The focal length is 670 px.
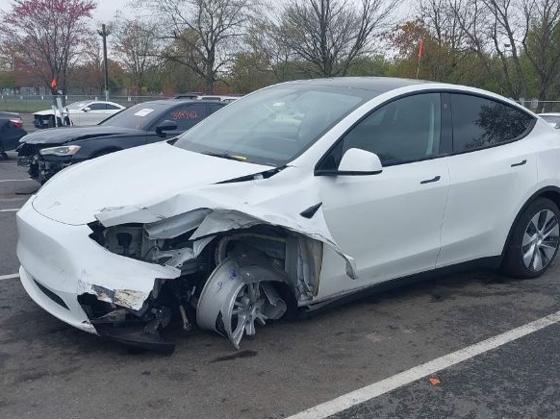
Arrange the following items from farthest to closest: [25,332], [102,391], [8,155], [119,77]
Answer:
[119,77] > [8,155] > [25,332] > [102,391]

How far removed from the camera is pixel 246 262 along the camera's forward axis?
4.24 m

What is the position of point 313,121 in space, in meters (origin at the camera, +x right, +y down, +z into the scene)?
(0.24, -0.63, 4.79)

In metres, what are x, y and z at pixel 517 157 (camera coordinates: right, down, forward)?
(2.01, -0.44, 5.61)

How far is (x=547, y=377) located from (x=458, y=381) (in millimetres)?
567

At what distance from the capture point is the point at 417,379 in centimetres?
393

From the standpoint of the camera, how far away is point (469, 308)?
17.1 ft

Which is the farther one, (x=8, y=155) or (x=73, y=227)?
(x=8, y=155)

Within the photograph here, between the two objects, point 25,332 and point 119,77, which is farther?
point 119,77

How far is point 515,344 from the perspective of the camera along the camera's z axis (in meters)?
4.48

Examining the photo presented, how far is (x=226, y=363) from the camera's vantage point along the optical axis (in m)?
4.06

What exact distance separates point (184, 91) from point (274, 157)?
41046 mm

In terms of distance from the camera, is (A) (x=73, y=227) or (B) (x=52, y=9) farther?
(B) (x=52, y=9)

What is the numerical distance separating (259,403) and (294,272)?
105 centimetres

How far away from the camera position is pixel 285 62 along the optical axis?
3212 centimetres

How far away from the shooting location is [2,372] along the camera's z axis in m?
3.90

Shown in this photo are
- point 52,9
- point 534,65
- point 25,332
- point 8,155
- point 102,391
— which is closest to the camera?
point 102,391

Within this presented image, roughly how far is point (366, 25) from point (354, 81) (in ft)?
56.0

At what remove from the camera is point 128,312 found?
3.97 meters

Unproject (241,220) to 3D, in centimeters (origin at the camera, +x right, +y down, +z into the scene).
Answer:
(-23, 7, 394)

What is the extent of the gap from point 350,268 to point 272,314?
71cm

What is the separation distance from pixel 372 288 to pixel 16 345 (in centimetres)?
243

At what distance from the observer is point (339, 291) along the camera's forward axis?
457cm
